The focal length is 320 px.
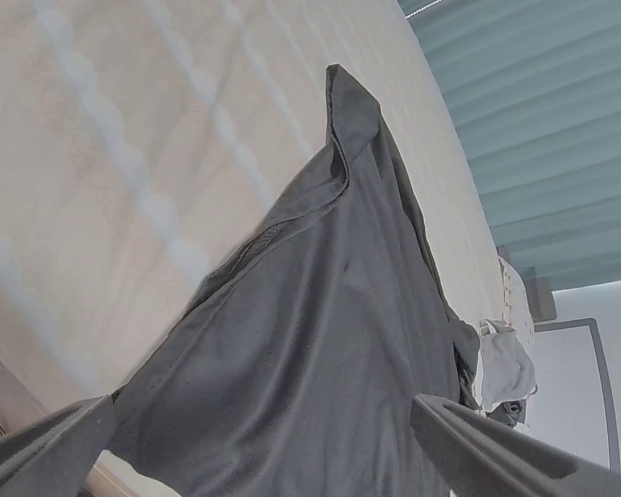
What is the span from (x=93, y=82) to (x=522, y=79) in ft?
5.85

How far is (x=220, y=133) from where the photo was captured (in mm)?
189

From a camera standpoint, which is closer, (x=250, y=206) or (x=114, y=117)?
(x=114, y=117)

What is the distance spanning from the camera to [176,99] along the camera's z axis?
0.545ft

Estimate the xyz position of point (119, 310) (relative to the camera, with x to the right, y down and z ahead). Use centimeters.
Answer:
(-8.4, 2.8, 12.6)

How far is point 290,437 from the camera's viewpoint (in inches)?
7.19

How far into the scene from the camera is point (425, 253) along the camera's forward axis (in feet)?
1.43

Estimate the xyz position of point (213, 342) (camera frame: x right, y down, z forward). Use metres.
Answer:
(-0.048, 0.048, 0.154)

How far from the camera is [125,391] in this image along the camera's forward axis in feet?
0.38

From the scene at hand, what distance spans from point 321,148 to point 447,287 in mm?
388

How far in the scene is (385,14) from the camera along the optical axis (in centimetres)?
75.7

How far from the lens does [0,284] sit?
3.82 inches

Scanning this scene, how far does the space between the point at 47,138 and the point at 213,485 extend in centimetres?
18.5

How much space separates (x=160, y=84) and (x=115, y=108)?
0.04 metres

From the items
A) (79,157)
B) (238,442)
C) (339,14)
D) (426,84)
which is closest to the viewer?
(79,157)

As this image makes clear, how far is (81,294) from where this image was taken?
0.12 m

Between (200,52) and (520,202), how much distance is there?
6.193ft

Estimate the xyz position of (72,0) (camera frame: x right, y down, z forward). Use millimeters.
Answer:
(-122, -134, 116)

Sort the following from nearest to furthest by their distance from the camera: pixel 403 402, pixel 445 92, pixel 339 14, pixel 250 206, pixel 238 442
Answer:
pixel 238 442, pixel 250 206, pixel 403 402, pixel 339 14, pixel 445 92

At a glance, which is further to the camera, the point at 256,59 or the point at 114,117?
the point at 256,59

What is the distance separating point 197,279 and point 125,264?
0.04 metres

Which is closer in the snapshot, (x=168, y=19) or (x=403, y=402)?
(x=168, y=19)

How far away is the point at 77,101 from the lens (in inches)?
4.68
